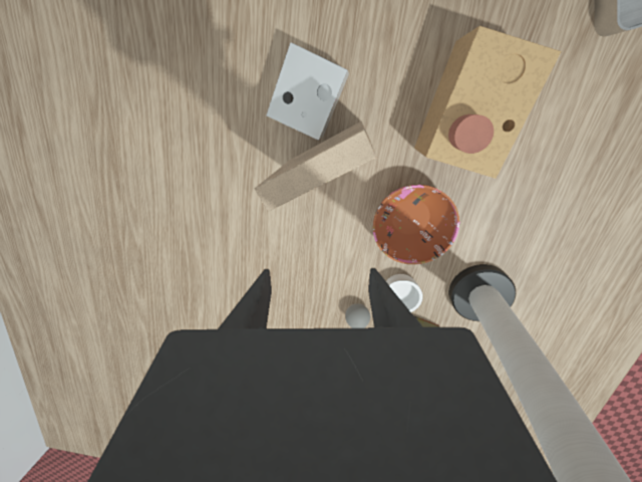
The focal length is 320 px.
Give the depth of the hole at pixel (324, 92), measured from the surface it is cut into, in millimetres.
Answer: ~9 mm.
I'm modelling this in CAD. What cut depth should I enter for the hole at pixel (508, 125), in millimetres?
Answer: ~13 mm.
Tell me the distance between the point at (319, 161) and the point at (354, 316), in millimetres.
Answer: ~283 mm.
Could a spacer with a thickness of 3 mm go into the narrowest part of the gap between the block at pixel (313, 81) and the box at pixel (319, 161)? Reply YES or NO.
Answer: YES.
